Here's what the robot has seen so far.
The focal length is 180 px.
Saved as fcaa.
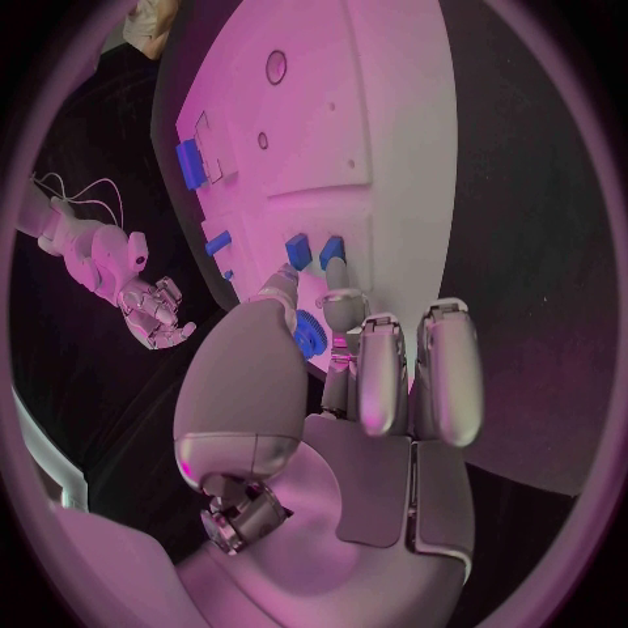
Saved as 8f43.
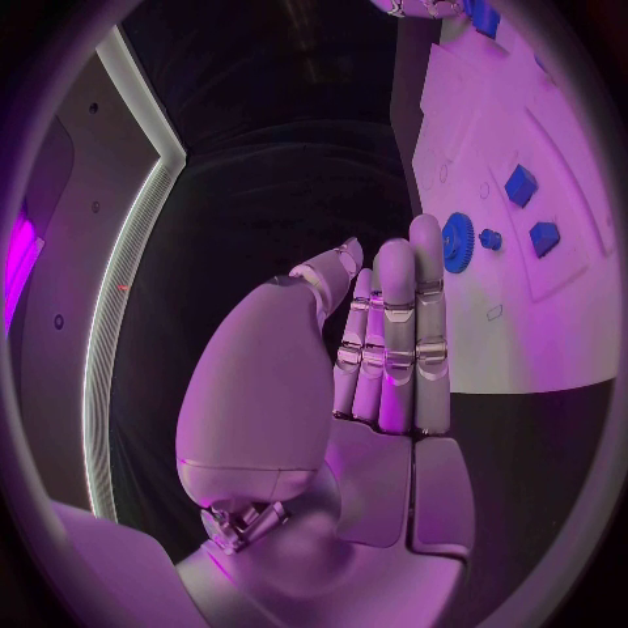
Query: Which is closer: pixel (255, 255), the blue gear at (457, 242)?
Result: The blue gear at (457, 242) is closest.
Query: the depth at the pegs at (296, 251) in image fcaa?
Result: The depth is 14 cm.
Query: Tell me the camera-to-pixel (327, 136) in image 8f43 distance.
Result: Depth: 87 cm.
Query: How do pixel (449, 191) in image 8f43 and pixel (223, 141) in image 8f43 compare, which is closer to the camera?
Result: Pixel (449, 191) in image 8f43 is in front.
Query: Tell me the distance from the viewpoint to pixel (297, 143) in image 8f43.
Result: Looks like 89 cm.
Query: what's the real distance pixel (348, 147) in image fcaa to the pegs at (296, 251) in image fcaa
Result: ~8 cm
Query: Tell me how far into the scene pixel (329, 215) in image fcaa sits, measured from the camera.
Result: It's roughly 13 cm from the lens.
